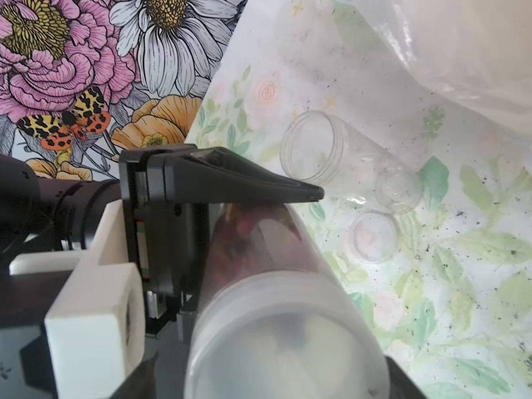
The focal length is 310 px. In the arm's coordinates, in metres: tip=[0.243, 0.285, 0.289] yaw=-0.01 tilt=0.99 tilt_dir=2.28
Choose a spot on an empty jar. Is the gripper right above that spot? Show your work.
Empty jar: at (311, 148)
Spot straight below the gripper: (264, 372)
Error right in the image ≈ -0.052 m (measured in the arm's xy plane; from this camera angle, the point appears right of the landing spot)
Error up in the image ≈ 0.110 m
Image right, in the arm's axes = (cos(yaw), sin(yaw)) = (cos(-0.01), sin(-0.01)) = (1.000, -0.010)
Image up, in the arm's axes = (-sin(yaw), cos(yaw)) = (0.010, 1.000)
Move = error right * image right + error up * image up = -0.052 * (1.000, -0.010) + 0.110 * (0.010, 1.000) = (-0.051, 0.111) m
Goal = tip + move = (0.243, 0.285) + (-0.051, 0.111) = (0.192, 0.396) m
Distance to move = sqrt((-0.051)^2 + 0.111^2) = 0.122 m
Lined up (within 0.02 m)? 0.122 >= 0.02, so no
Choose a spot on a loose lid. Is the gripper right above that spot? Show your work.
Loose lid: at (372, 235)
Spot straight below the gripper: (264, 372)
Error right in the image ≈ -0.093 m (measured in the arm's xy plane; from this camera angle, the point appears right of the landing spot)
Error up in the image ≈ 0.067 m
Image right, in the arm's axes = (cos(yaw), sin(yaw)) = (cos(-0.01), sin(-0.01)) = (1.000, -0.010)
Image up, in the arm's axes = (-sin(yaw), cos(yaw)) = (0.010, 1.000)
Move = error right * image right + error up * image up = -0.093 * (1.000, -0.010) + 0.067 * (0.010, 1.000) = (-0.092, 0.068) m
Goal = tip + move = (0.243, 0.285) + (-0.092, 0.068) = (0.151, 0.353) m
Distance to move = sqrt((-0.092)^2 + 0.068^2) = 0.114 m
Lined up (within 0.02 m)? 0.114 >= 0.02, so no
